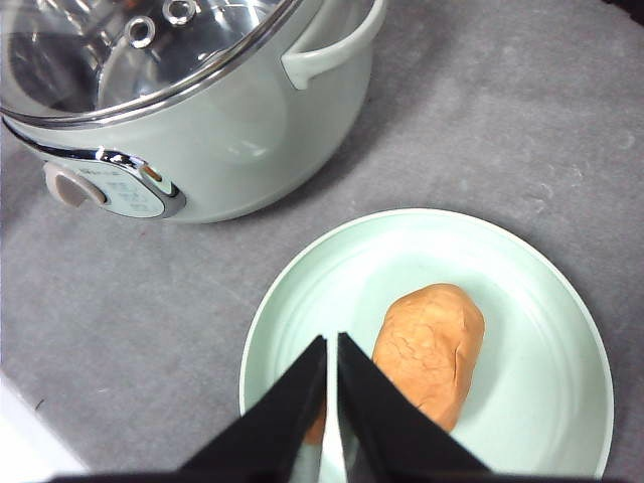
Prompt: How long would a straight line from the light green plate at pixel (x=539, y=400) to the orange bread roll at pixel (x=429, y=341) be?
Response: 3.2 in

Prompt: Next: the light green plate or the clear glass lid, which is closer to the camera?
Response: the light green plate

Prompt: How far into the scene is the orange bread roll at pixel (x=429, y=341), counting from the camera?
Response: 8.8 in

